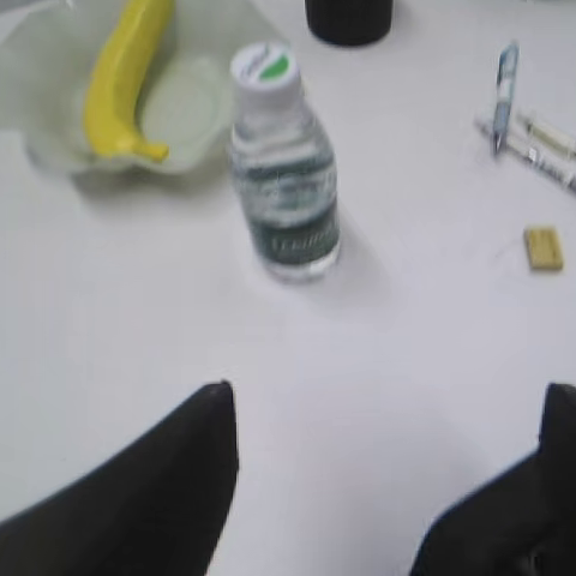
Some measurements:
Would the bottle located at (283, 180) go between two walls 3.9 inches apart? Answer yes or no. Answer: Yes
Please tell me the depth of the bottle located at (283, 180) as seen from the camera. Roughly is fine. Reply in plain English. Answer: Depth: 12 inches.
